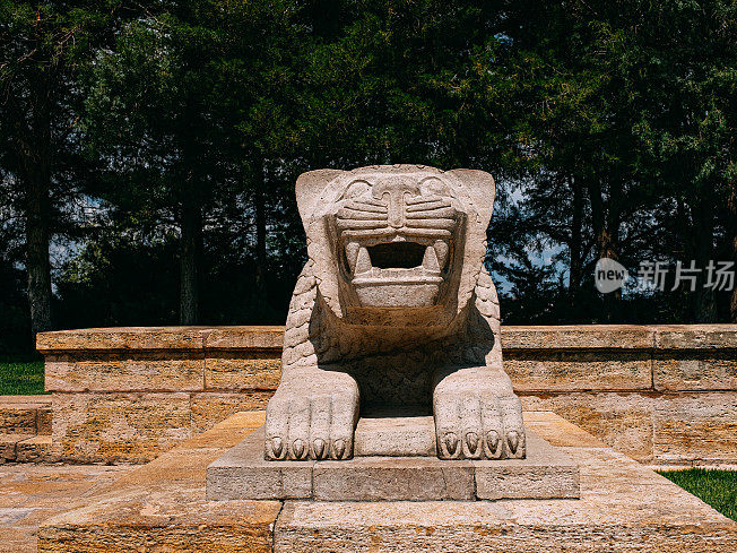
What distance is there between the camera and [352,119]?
31.0ft

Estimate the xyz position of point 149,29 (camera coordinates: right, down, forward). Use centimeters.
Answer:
(-357, -403, 1114)

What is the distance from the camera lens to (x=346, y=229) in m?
2.35

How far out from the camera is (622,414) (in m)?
4.78

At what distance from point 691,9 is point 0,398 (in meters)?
10.00

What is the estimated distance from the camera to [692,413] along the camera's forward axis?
4.73 metres

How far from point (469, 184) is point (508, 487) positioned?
1.16 metres

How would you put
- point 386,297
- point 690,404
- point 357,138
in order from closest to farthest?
point 386,297 < point 690,404 < point 357,138

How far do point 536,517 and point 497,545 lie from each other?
16cm

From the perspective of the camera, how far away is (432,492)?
2.36 m

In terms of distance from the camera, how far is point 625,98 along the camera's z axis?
10.3m

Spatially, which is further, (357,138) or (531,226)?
(531,226)

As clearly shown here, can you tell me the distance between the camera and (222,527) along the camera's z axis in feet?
7.17

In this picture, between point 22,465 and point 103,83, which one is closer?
point 22,465

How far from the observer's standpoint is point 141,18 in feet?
41.0

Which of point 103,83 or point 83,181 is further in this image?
point 83,181

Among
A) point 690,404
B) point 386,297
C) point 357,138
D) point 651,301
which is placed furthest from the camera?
point 651,301

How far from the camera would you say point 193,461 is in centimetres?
315

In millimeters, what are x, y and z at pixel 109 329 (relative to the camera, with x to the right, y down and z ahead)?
(-1941, 398, 5127)

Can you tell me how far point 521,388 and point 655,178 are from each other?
7761 millimetres

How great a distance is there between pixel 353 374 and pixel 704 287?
34.4 ft

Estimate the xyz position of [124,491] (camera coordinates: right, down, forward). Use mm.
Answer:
(-944, 834, 2654)

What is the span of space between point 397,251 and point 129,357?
3.17 meters
